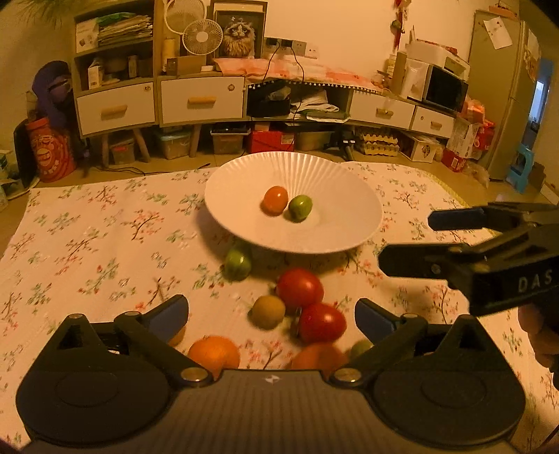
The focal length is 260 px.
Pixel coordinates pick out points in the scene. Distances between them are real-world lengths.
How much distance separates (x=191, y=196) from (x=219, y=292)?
164mm

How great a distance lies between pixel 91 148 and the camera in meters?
0.98

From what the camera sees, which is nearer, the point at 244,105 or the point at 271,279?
the point at 271,279

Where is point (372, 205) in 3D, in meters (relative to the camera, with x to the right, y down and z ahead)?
(0.123, -0.041, 0.299)

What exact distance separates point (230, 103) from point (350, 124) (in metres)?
0.63

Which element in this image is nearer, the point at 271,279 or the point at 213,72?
the point at 271,279

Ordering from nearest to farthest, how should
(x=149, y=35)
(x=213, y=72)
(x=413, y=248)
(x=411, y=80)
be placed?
(x=413, y=248)
(x=149, y=35)
(x=213, y=72)
(x=411, y=80)

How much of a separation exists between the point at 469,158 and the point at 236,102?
1722mm

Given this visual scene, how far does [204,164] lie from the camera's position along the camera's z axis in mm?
1121

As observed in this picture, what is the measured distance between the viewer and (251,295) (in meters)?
0.23

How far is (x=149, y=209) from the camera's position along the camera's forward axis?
12.11 inches

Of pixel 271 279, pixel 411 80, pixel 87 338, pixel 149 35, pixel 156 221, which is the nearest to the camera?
pixel 87 338

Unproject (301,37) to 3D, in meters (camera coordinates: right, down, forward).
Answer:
(0.161, -1.091, 1.086)

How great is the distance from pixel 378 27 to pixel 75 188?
1.73m

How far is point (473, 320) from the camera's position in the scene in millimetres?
74

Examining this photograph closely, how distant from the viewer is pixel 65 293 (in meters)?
0.20

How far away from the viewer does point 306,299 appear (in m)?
0.21

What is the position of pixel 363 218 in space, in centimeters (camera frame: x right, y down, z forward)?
(10.6, -2.4, 28.8)

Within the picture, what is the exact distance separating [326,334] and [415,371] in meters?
0.14

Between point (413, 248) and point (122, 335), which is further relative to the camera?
point (413, 248)

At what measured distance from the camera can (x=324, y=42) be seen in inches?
44.36

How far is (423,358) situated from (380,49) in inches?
70.48

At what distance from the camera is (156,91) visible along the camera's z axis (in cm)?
87.8
